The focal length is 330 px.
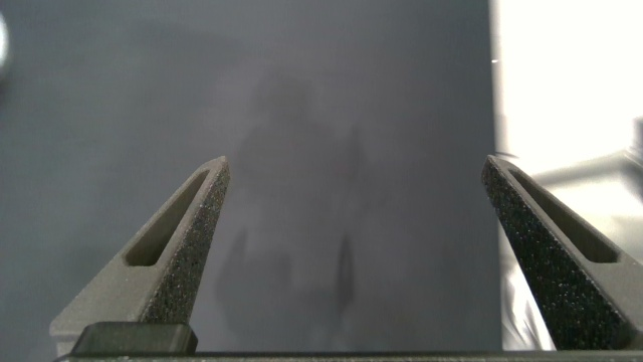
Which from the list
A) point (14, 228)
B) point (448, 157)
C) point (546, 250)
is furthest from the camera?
point (448, 157)

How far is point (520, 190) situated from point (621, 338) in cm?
4.6

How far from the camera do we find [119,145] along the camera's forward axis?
12.05 inches

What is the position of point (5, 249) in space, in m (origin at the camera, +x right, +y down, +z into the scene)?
(-0.271, 0.058, 0.274)

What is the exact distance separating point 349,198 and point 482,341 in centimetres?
21.6

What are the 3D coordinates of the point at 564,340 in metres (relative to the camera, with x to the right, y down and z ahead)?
(0.059, 0.040, 0.081)

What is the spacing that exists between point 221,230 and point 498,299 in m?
0.313

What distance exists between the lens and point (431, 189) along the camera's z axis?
1.214 ft

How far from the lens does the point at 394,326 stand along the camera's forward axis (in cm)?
33.7

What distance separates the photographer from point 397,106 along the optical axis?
1.238 ft

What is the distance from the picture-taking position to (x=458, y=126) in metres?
0.391

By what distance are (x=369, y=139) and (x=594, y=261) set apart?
0.290 m

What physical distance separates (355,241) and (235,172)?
5.57 inches

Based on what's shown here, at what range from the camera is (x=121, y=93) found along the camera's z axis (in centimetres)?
31.4

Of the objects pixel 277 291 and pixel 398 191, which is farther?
pixel 398 191

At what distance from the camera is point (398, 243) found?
35.1cm

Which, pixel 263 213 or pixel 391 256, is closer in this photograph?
pixel 263 213

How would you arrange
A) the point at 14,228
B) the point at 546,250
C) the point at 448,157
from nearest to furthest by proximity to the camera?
1. the point at 546,250
2. the point at 14,228
3. the point at 448,157

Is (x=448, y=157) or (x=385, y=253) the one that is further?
(x=448, y=157)

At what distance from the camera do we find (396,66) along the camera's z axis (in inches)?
15.18

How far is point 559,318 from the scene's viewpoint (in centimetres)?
8.2

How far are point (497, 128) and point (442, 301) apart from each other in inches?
8.66

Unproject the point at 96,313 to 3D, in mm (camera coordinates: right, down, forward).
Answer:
(-46, 26, 64)
